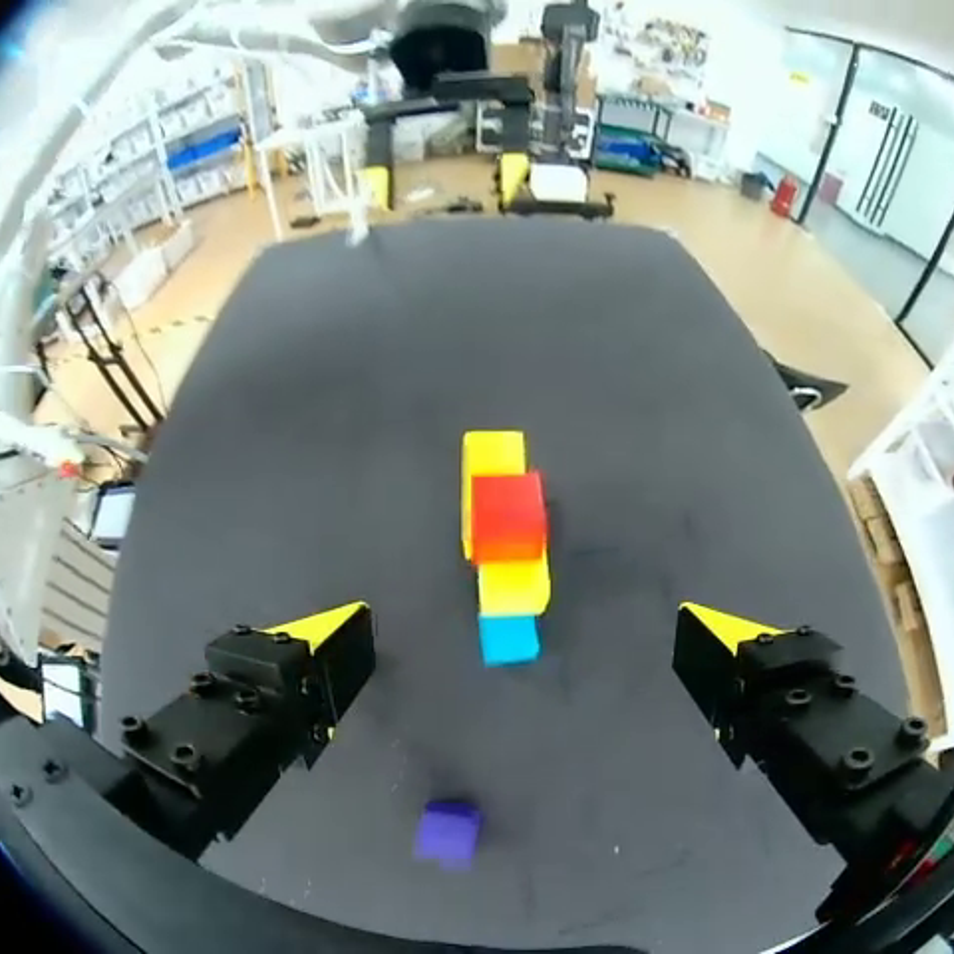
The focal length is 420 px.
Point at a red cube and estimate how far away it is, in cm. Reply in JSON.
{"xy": [507, 511], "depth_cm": 16.1}
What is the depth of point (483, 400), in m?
0.350
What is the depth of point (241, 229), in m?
2.349
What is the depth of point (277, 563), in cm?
25.1
